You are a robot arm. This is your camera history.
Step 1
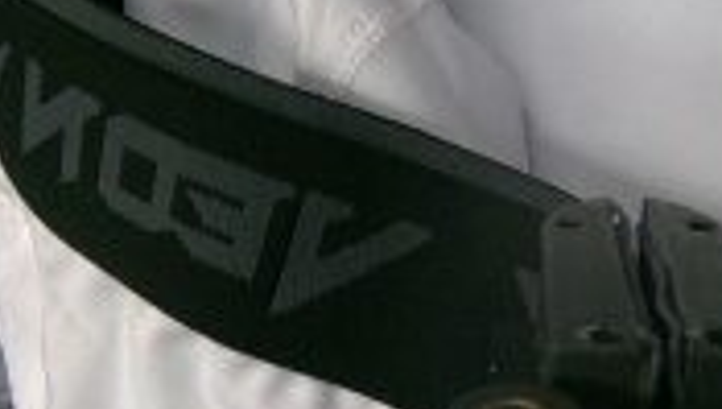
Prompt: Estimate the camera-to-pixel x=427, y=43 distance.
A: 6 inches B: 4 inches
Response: A

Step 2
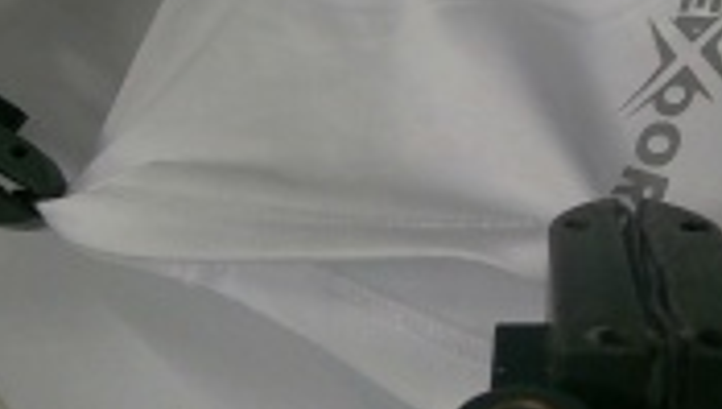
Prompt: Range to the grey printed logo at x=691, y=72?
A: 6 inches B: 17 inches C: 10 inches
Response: A

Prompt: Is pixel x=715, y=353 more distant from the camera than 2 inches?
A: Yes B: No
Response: A

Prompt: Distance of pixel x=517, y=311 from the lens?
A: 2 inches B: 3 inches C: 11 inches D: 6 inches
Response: D

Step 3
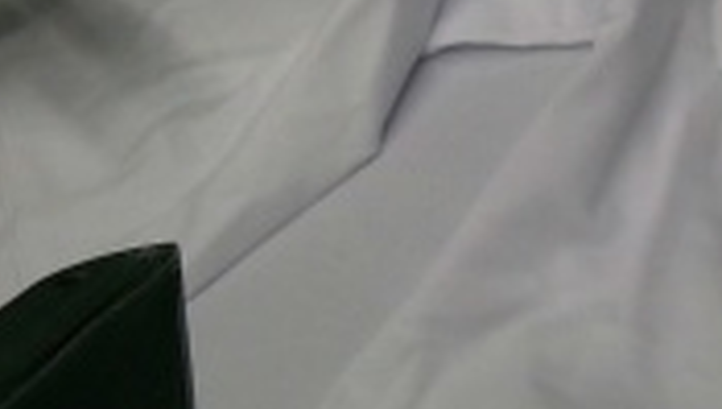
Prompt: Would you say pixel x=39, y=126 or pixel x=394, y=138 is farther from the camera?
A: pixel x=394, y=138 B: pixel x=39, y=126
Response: B

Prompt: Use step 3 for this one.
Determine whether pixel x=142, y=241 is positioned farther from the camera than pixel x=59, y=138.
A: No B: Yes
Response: A

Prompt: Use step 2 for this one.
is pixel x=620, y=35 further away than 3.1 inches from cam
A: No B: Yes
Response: B

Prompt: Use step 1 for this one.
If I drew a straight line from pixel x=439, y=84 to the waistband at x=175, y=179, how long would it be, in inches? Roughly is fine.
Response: 2 inches.

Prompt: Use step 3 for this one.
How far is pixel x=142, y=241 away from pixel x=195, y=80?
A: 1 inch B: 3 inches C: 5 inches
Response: B

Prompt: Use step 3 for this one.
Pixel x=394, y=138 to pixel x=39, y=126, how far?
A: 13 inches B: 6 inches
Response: B

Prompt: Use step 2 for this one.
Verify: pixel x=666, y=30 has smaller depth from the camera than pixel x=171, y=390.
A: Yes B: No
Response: A

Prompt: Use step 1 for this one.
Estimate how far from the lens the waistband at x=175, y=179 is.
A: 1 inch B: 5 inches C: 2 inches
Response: B

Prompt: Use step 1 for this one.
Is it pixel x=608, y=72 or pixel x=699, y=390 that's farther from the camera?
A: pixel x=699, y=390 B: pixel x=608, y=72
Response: B

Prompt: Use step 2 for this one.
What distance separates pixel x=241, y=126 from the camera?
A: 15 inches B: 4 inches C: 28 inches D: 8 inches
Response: D

